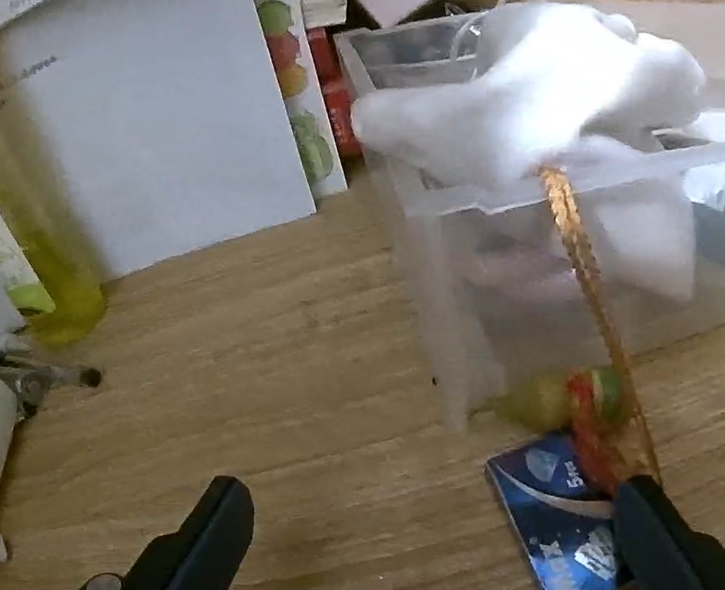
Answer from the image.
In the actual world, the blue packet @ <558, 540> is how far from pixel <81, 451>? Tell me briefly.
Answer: Around 6.8 inches, point to point.
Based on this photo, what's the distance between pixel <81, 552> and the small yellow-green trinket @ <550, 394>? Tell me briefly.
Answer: Close to 6.3 inches.
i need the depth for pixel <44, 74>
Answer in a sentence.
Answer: The camera is 7.3 inches from pixel <44, 74>.
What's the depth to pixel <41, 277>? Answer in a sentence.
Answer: It's about 8.0 inches away.
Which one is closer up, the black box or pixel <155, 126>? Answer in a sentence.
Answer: I can't see the black box here.
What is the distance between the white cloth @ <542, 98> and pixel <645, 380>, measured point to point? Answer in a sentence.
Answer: I get 3.8 inches.
